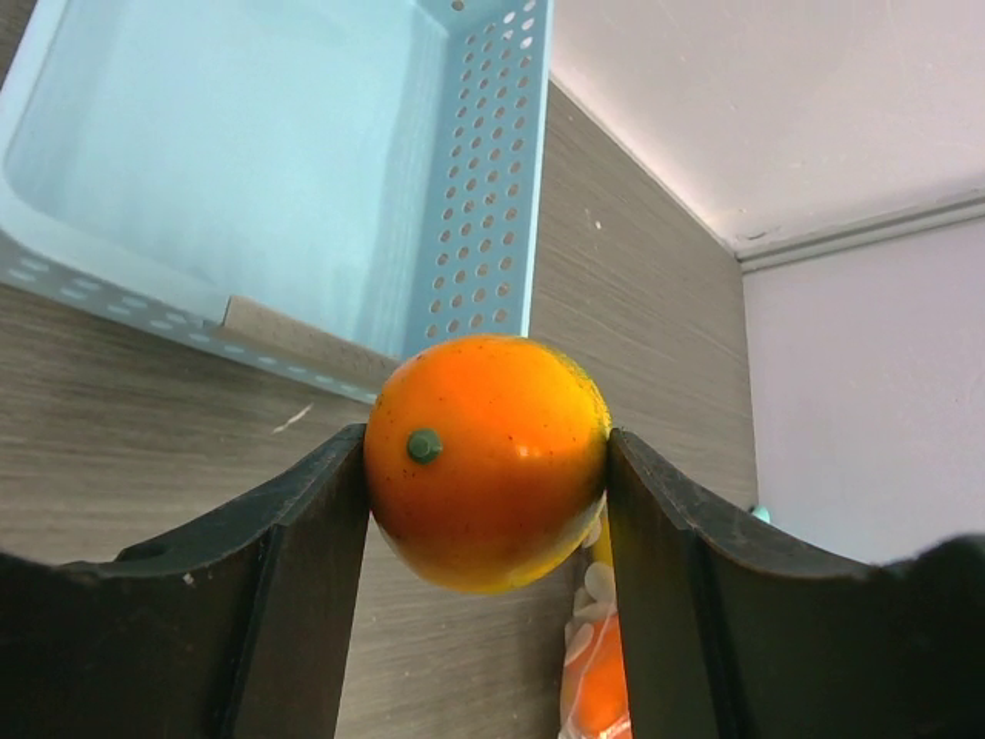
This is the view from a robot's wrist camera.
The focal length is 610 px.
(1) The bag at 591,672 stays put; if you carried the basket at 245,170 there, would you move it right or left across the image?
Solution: right
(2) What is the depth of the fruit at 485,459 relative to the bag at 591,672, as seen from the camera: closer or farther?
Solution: closer
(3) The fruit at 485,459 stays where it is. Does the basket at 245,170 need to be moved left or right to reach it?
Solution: right
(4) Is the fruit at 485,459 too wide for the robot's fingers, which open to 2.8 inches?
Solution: no
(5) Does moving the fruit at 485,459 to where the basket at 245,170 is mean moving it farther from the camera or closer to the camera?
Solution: farther
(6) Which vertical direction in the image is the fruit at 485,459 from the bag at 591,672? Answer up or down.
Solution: up
